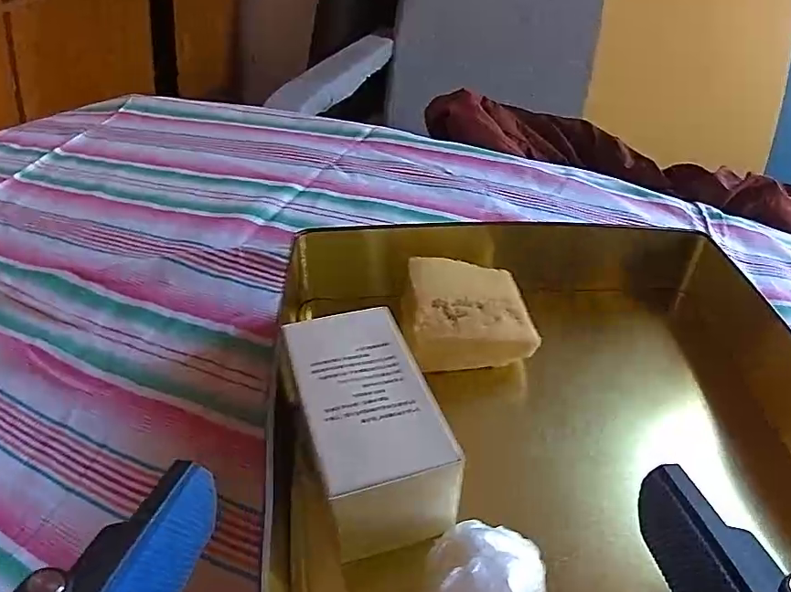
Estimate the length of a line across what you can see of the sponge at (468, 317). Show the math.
True span ≈ 6.1 cm
Endpoints: (466, 262), (471, 370)
Span in the image = √((471 − 466)² + (370 − 262)²) = 108 px
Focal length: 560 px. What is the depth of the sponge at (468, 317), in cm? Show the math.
Depth = focal length × true span ÷ span in the image = 560 × 6.1 ÷ 108 = 31.6 cm
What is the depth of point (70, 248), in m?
0.36
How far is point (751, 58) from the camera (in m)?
0.82
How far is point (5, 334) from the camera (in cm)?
28.7
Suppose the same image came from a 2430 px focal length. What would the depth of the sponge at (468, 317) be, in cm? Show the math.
Depth = focal length × true span ÷ span in the image = 2430 × 6.1 ÷ 108 = 137.2 cm
